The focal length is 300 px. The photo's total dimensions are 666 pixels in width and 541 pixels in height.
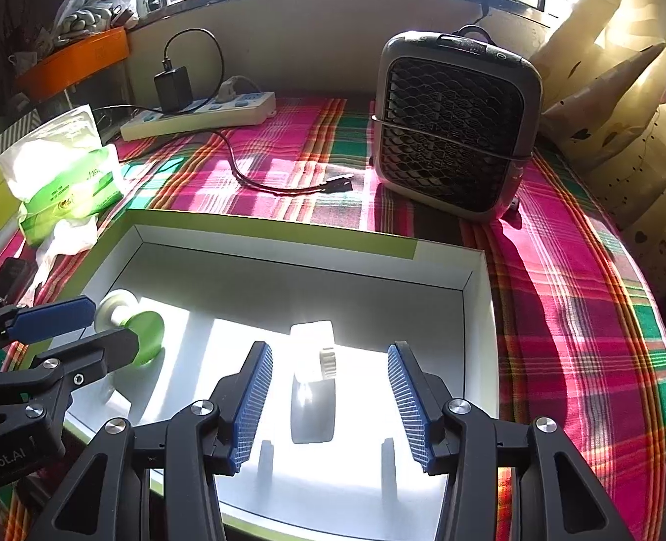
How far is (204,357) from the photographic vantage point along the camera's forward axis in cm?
14.8

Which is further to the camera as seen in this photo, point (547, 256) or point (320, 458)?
point (547, 256)

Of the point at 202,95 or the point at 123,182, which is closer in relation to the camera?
the point at 123,182

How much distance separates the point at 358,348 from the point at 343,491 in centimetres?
7.2

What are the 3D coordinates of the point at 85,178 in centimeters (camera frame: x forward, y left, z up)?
(22.7, 25.5, 9.6)

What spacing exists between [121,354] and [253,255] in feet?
0.340

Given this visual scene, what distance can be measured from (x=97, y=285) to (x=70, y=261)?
0.089 meters

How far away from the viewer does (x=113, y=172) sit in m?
0.239

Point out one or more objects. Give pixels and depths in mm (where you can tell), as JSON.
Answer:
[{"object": "plaid cloth", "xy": [572, 317], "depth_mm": 162}, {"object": "grey mini fan", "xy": [456, 124], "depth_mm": 169}, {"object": "black cable", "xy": [276, 188]}]

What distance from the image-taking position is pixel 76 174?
0.226 meters

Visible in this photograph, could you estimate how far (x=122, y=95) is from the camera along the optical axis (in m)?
0.460

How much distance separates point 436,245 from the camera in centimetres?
15.2

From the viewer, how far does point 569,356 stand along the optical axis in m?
0.142

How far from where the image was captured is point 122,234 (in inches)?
7.20

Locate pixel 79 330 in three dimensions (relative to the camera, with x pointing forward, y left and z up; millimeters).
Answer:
(148, 170, -40)

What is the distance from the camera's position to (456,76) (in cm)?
14.8

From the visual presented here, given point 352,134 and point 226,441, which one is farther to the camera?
point 352,134

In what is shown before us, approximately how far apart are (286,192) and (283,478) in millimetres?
206
